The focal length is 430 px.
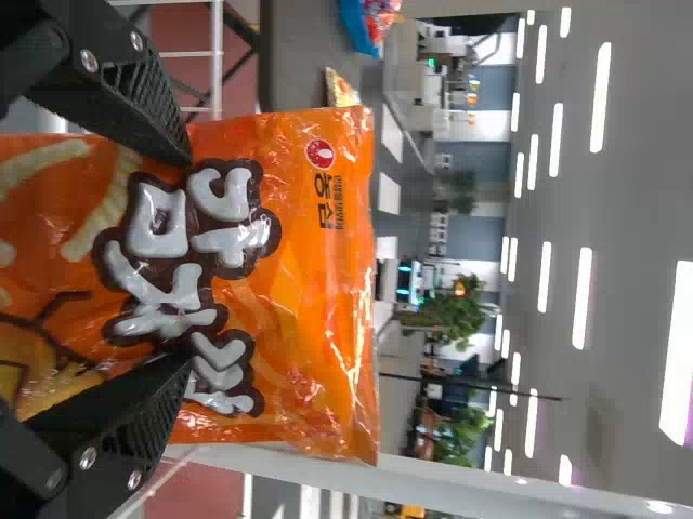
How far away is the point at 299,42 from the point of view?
1026mm

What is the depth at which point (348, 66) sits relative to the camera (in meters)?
1.413

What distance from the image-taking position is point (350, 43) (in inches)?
56.24

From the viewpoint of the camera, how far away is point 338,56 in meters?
1.308

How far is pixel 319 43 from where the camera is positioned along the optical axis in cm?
116.0

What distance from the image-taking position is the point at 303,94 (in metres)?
1.063

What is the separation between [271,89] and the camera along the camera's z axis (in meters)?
0.890
